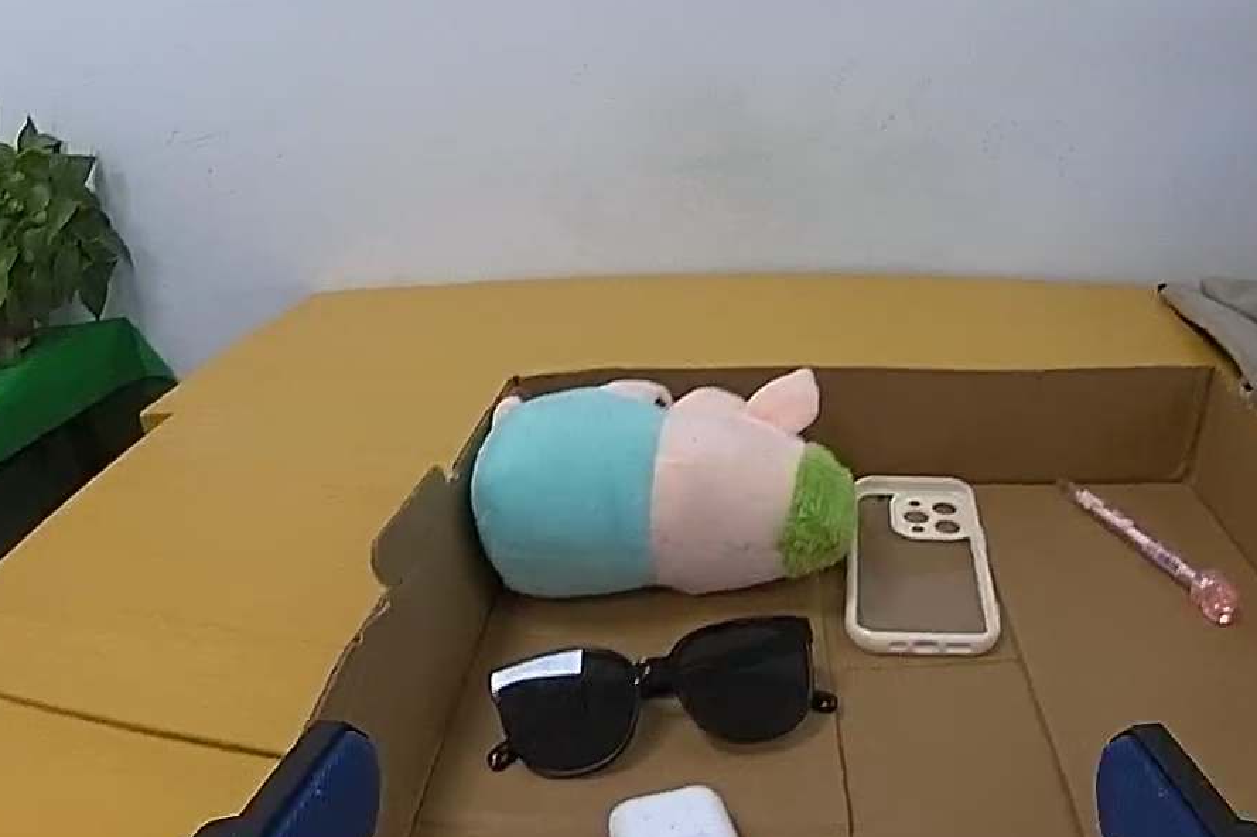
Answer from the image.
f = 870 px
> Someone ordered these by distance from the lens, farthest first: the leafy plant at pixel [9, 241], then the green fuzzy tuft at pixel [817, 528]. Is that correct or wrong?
correct
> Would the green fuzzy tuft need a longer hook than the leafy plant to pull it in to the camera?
no
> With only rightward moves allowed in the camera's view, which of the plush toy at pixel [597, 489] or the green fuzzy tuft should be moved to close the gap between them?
the plush toy
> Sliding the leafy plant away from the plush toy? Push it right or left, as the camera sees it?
left
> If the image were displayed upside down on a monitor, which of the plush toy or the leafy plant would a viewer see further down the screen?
the leafy plant
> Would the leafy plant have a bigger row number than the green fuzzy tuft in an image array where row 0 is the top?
no
